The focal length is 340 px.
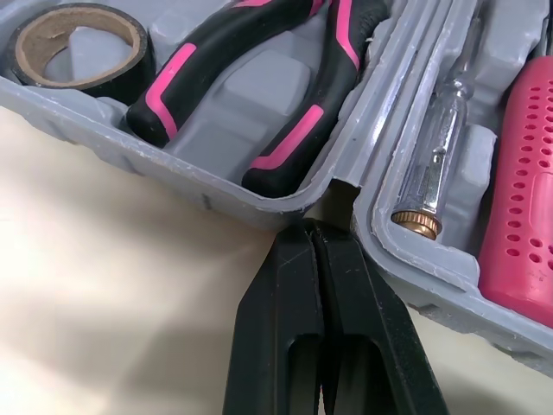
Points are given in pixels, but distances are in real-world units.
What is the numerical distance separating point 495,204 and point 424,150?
0.96 inches

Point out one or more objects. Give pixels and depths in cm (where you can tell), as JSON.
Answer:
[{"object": "black tape roll", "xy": [79, 44], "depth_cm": 10.6}, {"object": "clear tester screwdriver", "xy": [432, 165]}, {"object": "pink-and-black pliers", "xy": [307, 134], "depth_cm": 8.9}]

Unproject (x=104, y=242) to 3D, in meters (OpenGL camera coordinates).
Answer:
(-0.050, -0.010, -0.099)

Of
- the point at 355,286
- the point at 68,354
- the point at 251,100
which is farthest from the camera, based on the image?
the point at 251,100

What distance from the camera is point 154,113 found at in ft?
0.288

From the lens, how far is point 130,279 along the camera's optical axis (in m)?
0.095

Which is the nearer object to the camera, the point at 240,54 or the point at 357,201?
the point at 357,201

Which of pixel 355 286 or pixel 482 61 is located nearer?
pixel 355 286

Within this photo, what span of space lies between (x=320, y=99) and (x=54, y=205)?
0.085 m

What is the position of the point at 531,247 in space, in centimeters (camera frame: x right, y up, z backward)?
(5.9, -0.9, -7.8)

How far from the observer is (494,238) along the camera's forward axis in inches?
3.26

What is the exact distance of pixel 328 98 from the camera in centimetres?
9.7

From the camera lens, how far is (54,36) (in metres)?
0.107

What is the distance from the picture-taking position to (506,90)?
4.67 inches

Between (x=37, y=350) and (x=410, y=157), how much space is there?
10.8cm

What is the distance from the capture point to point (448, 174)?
0.097 m

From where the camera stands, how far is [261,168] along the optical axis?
3.38 inches

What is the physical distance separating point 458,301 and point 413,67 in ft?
0.235
